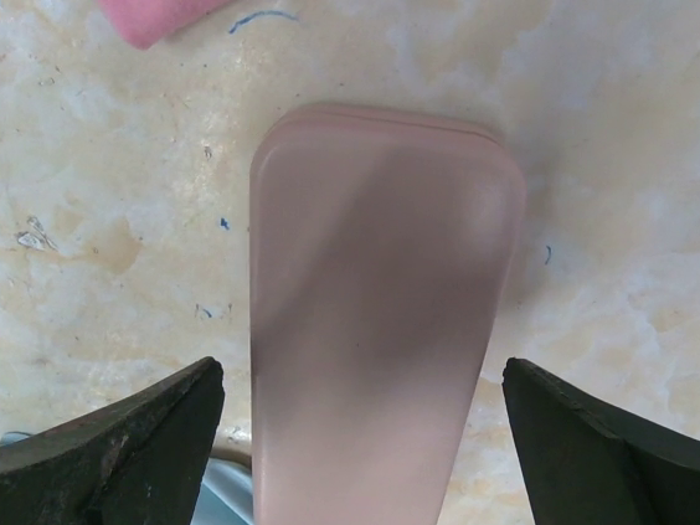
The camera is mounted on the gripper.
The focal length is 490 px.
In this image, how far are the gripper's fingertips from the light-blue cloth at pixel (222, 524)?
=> Around 0.113 m to the light-blue cloth at pixel (222, 524).
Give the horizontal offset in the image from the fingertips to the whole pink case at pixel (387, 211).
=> Maybe 0.006 m to the right.
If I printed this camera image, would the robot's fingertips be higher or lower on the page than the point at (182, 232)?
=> The robot's fingertips are lower in the camera image.
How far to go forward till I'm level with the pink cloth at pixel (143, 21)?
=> Roughly 0.040 m.
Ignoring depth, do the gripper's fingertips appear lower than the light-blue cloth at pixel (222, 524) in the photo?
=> No.
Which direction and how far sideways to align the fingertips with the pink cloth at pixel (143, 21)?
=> It comes to 0.050 m to the left.
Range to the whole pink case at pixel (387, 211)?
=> Maybe 0.121 m.
